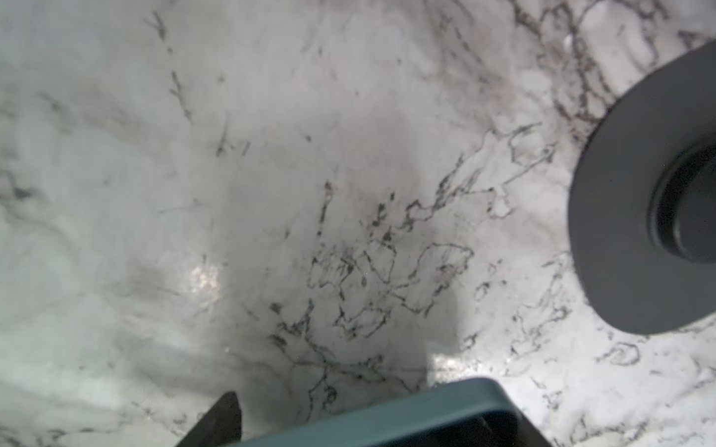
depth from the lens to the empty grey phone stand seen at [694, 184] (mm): 92
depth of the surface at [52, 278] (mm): 85
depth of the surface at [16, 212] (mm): 79
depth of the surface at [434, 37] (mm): 77
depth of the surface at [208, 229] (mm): 85
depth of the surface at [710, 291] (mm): 109
